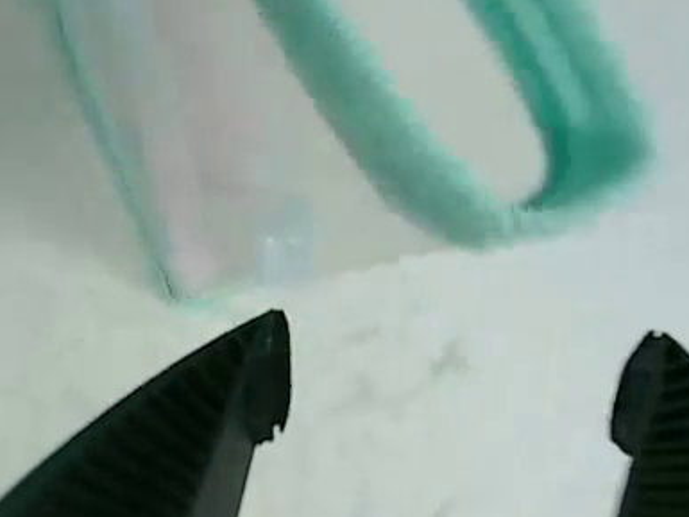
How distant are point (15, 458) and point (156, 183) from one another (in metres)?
0.099

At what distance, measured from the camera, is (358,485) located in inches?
11.93

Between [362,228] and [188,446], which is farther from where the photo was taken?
[362,228]

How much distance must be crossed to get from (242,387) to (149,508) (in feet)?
0.098

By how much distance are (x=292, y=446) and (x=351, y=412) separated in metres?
0.026

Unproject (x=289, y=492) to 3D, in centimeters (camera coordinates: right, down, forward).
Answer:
(-2.0, 8.3, 29.3)

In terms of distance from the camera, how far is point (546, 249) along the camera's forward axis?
34.0cm

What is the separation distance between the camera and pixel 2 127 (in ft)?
0.858

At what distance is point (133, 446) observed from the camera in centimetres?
10.2

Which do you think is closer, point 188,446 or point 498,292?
point 188,446

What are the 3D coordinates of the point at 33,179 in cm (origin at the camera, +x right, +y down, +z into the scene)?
(-10.3, -2.6, 26.4)

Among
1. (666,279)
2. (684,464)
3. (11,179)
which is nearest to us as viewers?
(684,464)

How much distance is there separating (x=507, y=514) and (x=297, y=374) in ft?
0.342

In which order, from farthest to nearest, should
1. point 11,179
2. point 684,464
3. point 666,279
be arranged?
point 666,279, point 11,179, point 684,464

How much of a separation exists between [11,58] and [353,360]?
6.31 inches

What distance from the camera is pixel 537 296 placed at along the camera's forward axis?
0.337m

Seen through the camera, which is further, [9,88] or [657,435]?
[9,88]

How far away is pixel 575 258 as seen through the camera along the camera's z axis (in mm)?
345

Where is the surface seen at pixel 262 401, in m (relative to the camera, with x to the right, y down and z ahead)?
(-0.013, 0.022, 0.127)

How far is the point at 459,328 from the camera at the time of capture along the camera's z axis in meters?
0.323

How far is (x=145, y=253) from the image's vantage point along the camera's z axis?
0.909 ft

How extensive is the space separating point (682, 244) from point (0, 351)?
0.286 metres

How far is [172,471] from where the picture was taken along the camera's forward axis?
0.099m
